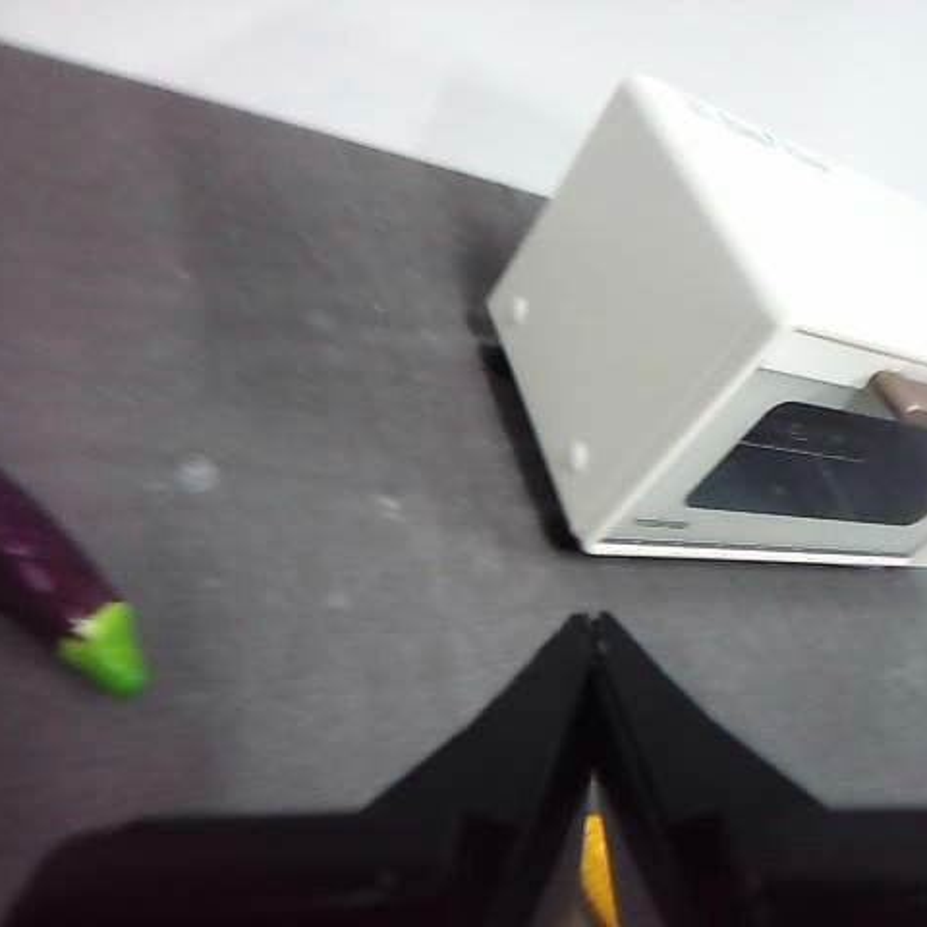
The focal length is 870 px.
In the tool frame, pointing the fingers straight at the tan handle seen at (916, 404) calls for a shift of 15.5 centimetres to the right and 4.9 centimetres down.
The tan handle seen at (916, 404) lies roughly 33.9 centimetres from the fingertips.
